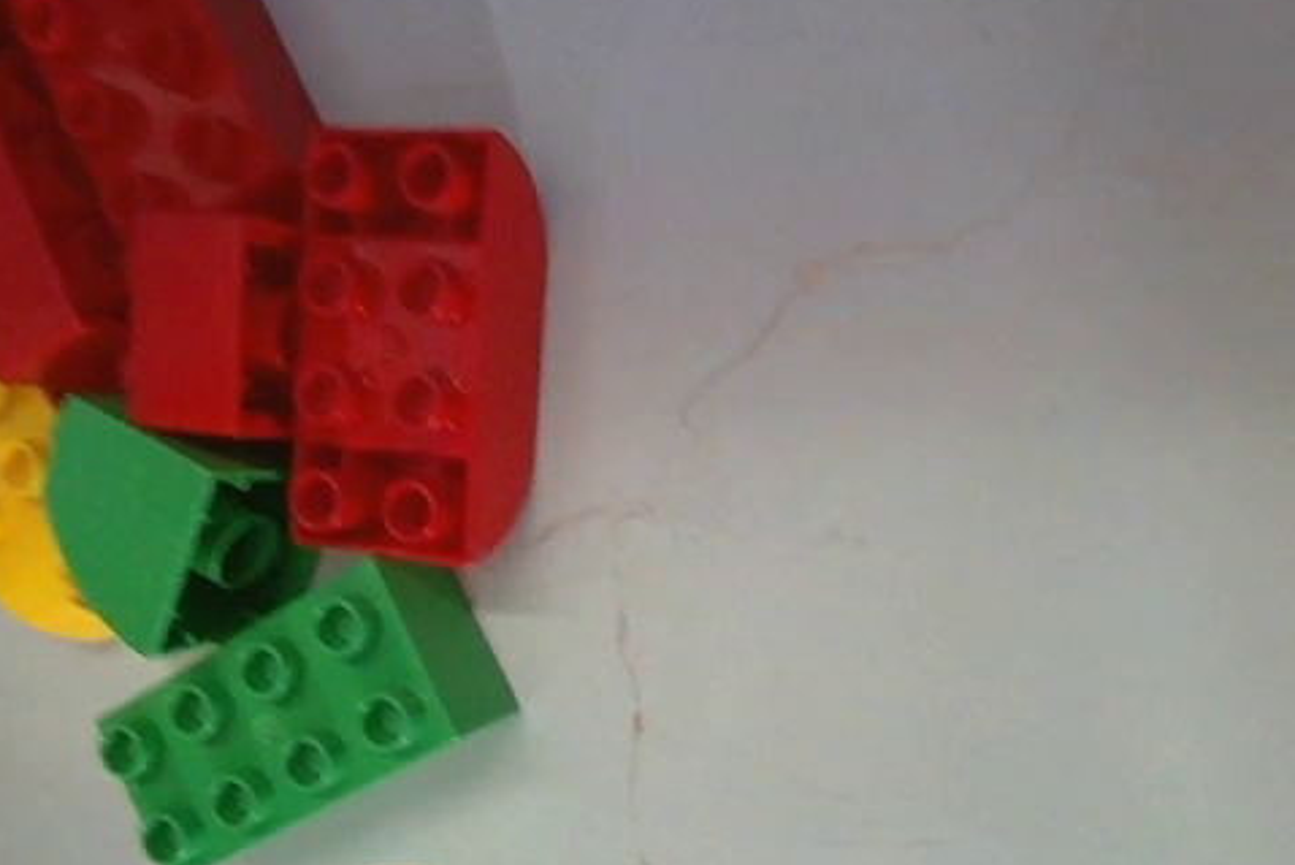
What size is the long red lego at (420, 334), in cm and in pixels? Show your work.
Actual size ~ 6.2 cm
Endpoints: (412, 558), (429, 130)
Apparent size = sqrt((429 - 412)**2 + (558 - 130)**2) = 428 px
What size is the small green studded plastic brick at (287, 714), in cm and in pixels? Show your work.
Actual size ~ 6.5 cm
Endpoints: (131, 793), (475, 620)
Apparent size = sqrt((475 - 131)**2 + (793 - 620)**2) = 385 px
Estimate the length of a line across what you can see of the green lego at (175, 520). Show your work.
Actual size ~ 3.2 cm
Endpoints: (127, 640), (205, 449)
Apparent size = sqrt((205 - 127)**2 + (640 - 449)**2) = 206 px
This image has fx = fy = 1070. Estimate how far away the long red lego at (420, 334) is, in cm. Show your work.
Depth = focal length * actual size / apparent size = 1070 * 6.2 / 428 = 15.5 cm
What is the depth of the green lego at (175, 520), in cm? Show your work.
Depth = focal length * actual size / apparent size = 1070 * 3.2 / 206 = 16.6 cm
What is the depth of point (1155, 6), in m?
0.14
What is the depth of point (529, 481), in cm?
17.2
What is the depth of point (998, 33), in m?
0.15
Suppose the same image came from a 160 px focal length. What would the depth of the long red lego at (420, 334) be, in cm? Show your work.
Depth = focal length * actual size / apparent size = 160 * 6.2 / 428 = 2.3 cm
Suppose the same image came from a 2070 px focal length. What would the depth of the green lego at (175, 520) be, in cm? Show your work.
Depth = focal length * actual size / apparent size = 2070 * 3.2 / 206 = 32.2 cm
